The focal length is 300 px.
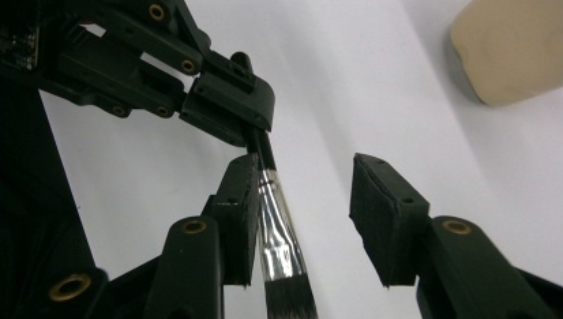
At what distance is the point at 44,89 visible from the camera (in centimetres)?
12.9

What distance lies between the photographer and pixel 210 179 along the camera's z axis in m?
0.223

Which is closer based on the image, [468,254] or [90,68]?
[468,254]

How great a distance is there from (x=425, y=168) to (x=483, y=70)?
0.264 ft

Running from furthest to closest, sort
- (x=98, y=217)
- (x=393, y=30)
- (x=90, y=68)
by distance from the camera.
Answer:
(x=393, y=30), (x=98, y=217), (x=90, y=68)

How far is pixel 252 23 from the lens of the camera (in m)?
0.237

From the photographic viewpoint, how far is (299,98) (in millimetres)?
231

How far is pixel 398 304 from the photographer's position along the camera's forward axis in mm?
217

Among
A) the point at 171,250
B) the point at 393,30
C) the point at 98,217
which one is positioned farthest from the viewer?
the point at 393,30

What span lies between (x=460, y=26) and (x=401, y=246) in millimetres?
215

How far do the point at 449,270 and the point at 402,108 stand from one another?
0.641 ft

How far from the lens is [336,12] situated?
0.240 metres

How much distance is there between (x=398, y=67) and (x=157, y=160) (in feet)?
0.663

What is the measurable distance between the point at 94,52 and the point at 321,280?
0.196 metres

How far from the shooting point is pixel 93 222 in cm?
21.6

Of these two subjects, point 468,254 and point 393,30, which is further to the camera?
point 393,30

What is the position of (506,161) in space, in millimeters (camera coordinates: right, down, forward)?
(176, 2, 231)

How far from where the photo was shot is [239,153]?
225 millimetres

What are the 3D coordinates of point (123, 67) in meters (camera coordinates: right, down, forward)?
(-0.070, -0.041, 0.131)

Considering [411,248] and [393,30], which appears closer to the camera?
[411,248]

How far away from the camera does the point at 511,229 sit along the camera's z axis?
225 mm

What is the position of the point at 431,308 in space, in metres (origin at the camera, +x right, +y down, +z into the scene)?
(0.033, 0.033, 0.066)

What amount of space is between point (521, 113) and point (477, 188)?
0.072 m
